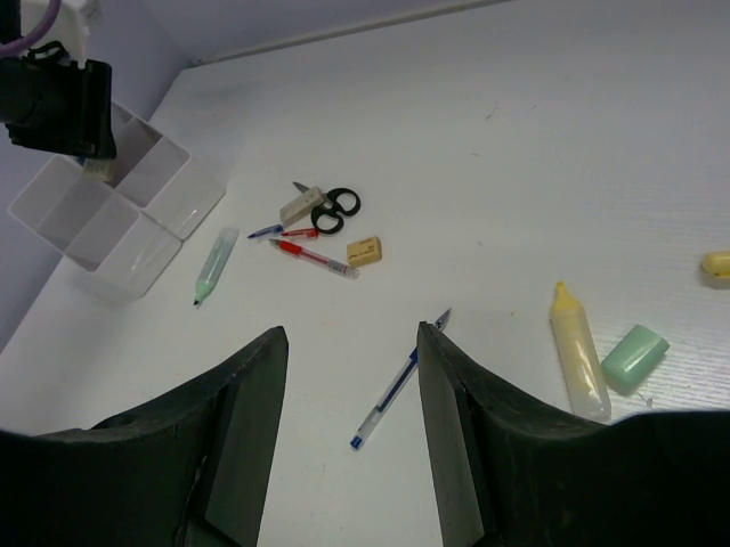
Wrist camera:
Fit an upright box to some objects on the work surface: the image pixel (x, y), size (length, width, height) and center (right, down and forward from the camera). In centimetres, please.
- green eraser: [640, 351], [4.4, 2.4, 1.6], [18.0, 5.9, 29.9] cm

